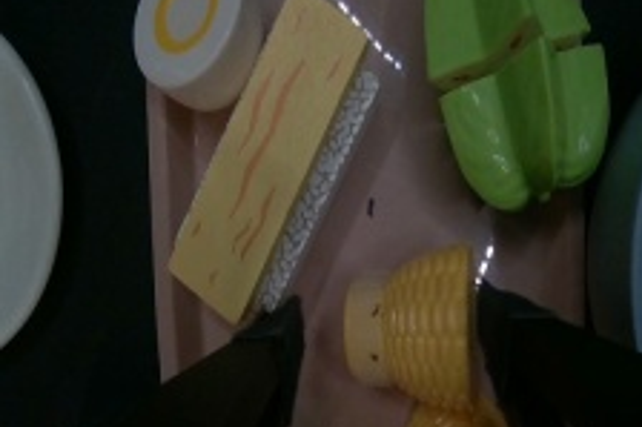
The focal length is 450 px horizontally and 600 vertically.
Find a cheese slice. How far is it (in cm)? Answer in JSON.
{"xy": [265, 150], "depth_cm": 14.3}
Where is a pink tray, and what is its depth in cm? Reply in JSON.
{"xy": [210, 336], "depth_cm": 17.6}
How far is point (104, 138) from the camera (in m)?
0.17
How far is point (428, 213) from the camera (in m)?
0.17
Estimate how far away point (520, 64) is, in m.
0.14
